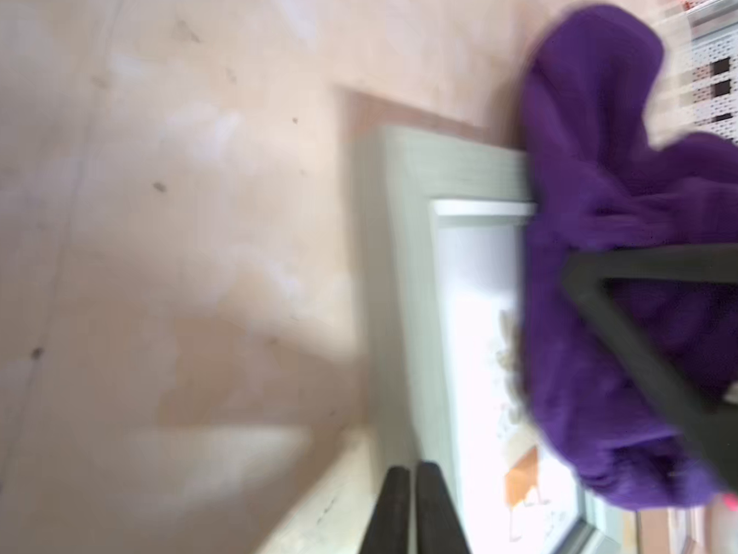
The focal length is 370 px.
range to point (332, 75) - 10.2 centimeters
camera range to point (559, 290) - 13.6 centimeters
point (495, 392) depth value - 13.9 centimeters
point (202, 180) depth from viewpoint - 8.3 centimeters
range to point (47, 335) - 6.7 centimeters
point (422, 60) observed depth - 12.4 centimeters
